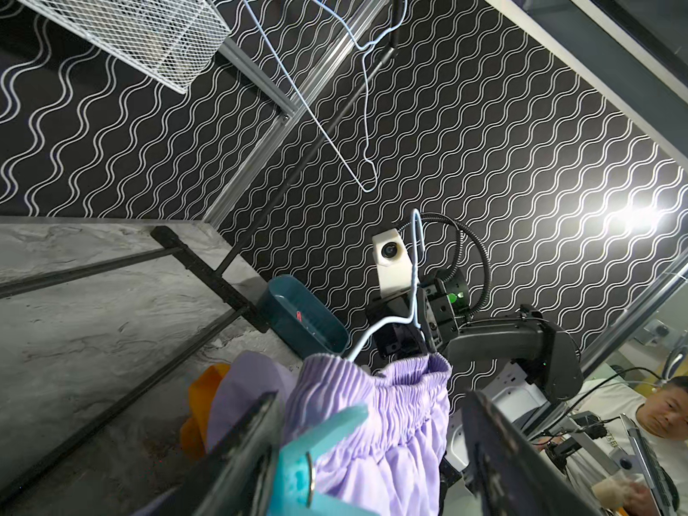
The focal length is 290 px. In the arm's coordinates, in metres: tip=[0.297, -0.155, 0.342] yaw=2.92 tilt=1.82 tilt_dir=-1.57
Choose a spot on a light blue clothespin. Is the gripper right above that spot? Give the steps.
Light blue clothespin: at (294, 499)
Where the gripper would land: (316, 475)
Gap right in the picture ≈ -0.005 m
Gap up in the picture ≈ -0.010 m
Picture right, in the arm's axes = (cos(yaw), sin(yaw)) = (cos(2.92), sin(2.92)) = (-0.976, 0.220)
Picture up, in the arm's axes = (-sin(yaw), cos(yaw)) = (-0.220, -0.976)
Move = gap right * picture right + gap up * picture up = -0.005 * (-0.976, 0.220) + (-0.010) * (-0.220, -0.976) = (0.007, 0.009) m
Target = tip + move = (0.297, -0.155) + (0.007, 0.009) = (0.304, -0.146) m
Length of the move = sqrt(0.007^2 + 0.009^2) = 0.011 m
Lined up (within 0.02 m)? 0.011 < 0.02, so yes
